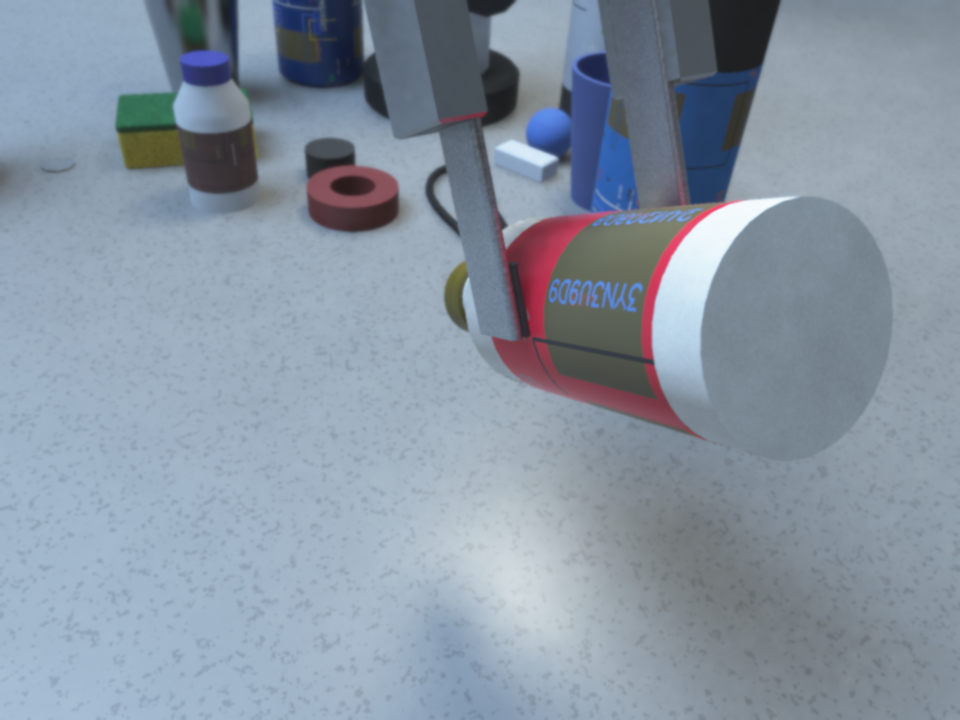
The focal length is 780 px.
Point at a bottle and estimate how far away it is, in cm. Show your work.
Pixel: (215, 135)
Opposite edges: (202, 51), (228, 212)
Size in pixels = sqrt((228 - 202)^2 + (212 - 51)^2) = 163 px
Physical size: about 10.4 cm
Distance from the camera = focal length * physical size / size in pixels = 780 * 10.4 / 163 = 49.8 cm
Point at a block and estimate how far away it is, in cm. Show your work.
Pixel: (526, 161)
Opposite edges: (495, 148), (556, 173)
Size in pixels = sqrt((556 - 495)^2 + (173 - 148)^2) = 66 px
Physical size: about 5.3 cm
Distance from the camera = focal length * physical size / size in pixels = 780 * 5.3 / 66 = 62.6 cm
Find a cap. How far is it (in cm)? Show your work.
Pixel: (328, 154)
Opposite edges: (305, 161), (354, 147)
Size in pixels = sqrt((354 - 305)^2 + (161 - 147)^2) = 51 px
Physical size: about 3.9 cm
Distance from the camera = focal length * physical size / size in pixels = 780 * 3.9 / 51 = 59.6 cm
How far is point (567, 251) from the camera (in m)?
0.207
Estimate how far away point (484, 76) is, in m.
0.695
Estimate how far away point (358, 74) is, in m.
0.754
